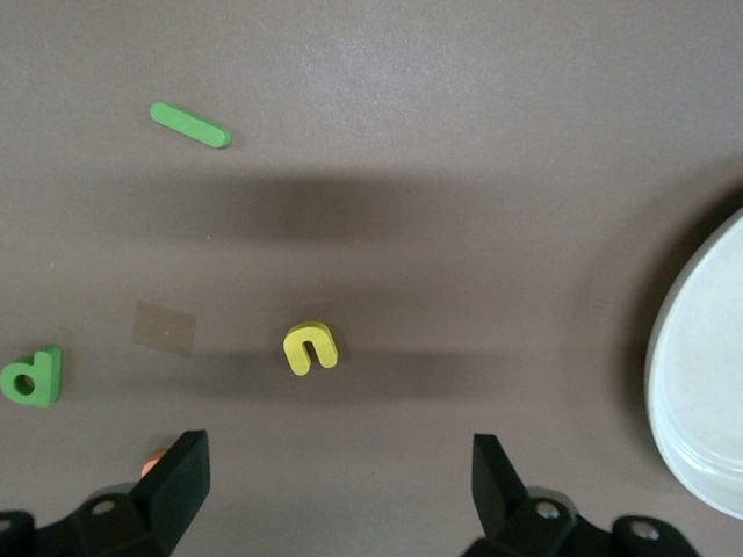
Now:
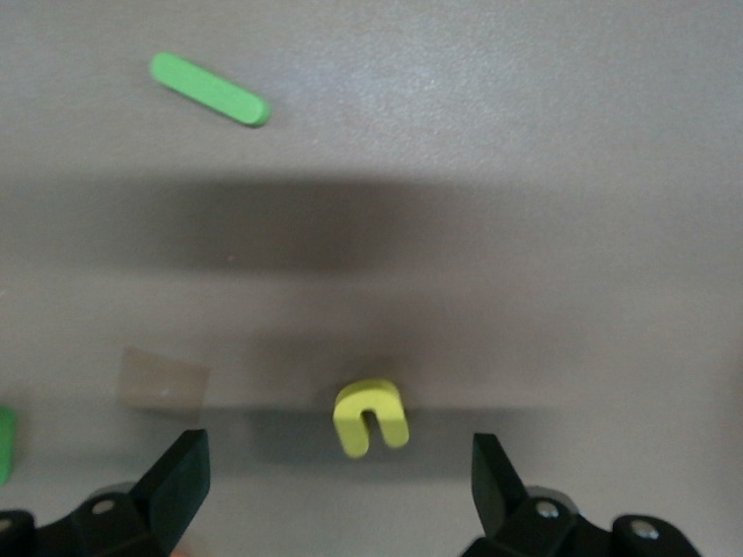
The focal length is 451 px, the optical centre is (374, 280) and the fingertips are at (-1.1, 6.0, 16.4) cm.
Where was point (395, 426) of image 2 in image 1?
[326, 353]
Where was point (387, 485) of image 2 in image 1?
[326, 398]
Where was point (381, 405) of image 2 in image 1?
[316, 338]
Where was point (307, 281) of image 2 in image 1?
[264, 252]
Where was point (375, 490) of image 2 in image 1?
[318, 401]
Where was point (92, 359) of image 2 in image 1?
[114, 310]
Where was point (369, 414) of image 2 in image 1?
[309, 345]
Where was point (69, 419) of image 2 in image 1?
[99, 353]
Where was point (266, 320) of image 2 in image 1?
[236, 280]
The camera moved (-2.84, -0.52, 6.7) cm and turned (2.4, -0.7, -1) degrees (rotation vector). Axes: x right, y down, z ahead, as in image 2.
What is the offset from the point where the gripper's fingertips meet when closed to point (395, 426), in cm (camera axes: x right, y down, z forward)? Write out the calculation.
Match in image 1: (326, 353)
Lens distortion: small
Without the rotation = (326, 353) rotated by (-2.4, 0.7, 1) degrees = (330, 372)
Parallax in x = 330 - 395 = -65 px
Pixels from centre = 330 - 374 = -44 px
Depth = (focal length × move right - pixels from centre × move ahead) / parallax = (451 × (-2.84) - (-44) × 6.7) / (-65) = (-1280.84 - (-294.8)) / (-65) = -986.04 / (-65) = 15.2 cm
Right of the camera = (x - centre x) × depth / focal length = (395 - 374) × 15.2 / 451 = 0.7 cm
Down from the camera = (y - centre y) × depth / focal length = (426 - 280) × 15.2 / 451 = 4.9 cm
Offset = (right, down, depth) - fingertips = (0.7, 4.9, 15.2) - (-1.1, 6.0, 16.4) = (1.8, -1.1, -1.2) cm
Between the fingers? maybe
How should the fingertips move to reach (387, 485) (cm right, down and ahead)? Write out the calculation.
Match in image 1: (326, 398)
Lens distortion: small
Without the rotation = (326, 398) rotated by (-2.4, 0.7, 1) degrees = (329, 417)
Parallax in y = 417 - 485 = -68 px
Pixels from centre = 417 - 280 = 137 px
Depth = (focal length × move down - pixels from centre × move ahead) / parallax = (451 × (-0.52) - 137 × 6.7) / (-68) = (-234.52 - 917.9) / (-68) = -1152.42 / (-68) = 16.9 cm
Right of the camera = (x - centre x) × depth / focal length = (387 - 374) × 16.9 / 451 = 0.5 cm
Down from the camera = (y - centre y) × depth / focal length = (485 - 280) × 16.9 / 451 = 7.7 cm
Offset = (right, down, depth) - fingertips = (0.5, 7.7, 16.9) - (-1.1, 6.0, 16.4) = (1.6, 1.7, 0.5) cm
Between the fingers? no
